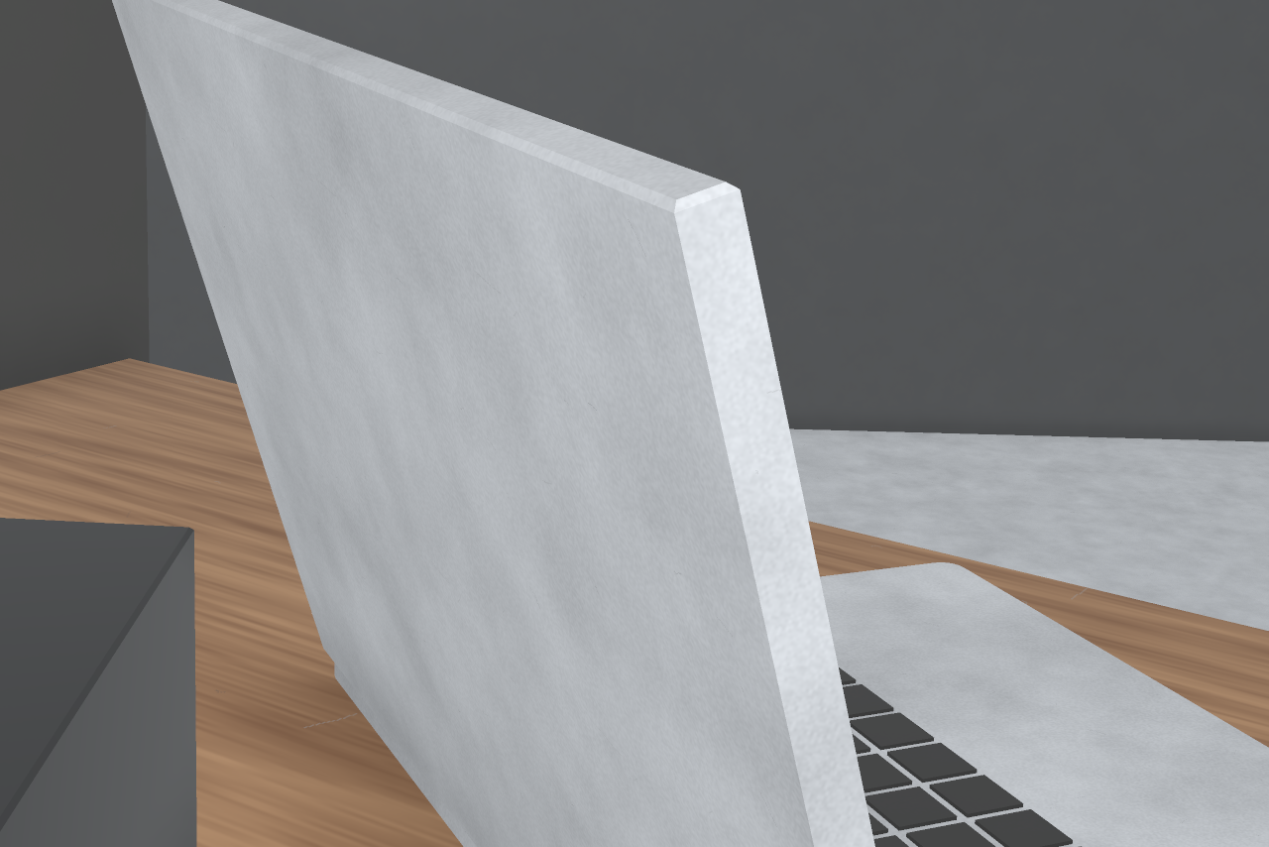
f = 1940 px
what depth is the point at (1161, 423) at -> I'd say 324.9cm.
Along the viewing direction, how far away is the point at (1236, 539)? -> I'd estimate 277.4cm.
How far into the scene is the point at (1152, 802), counting from the camera? -> It's 47.0cm away.
The point at (418, 531) closer than the point at (1130, 655)? -> yes
Is the point at (226, 324) nearer to the camera than the point at (691, 172), or the other way round? -> The nearer one is the point at (691, 172).
